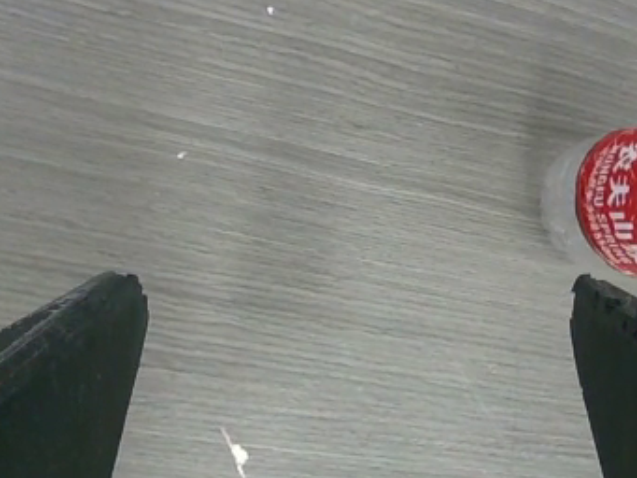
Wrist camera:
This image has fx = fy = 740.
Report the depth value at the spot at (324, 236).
approx. 0.318 meters

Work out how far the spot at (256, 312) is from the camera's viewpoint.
approx. 0.313 meters

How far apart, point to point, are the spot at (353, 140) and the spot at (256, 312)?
approx. 0.085 meters

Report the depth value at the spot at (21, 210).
approx. 0.295 meters

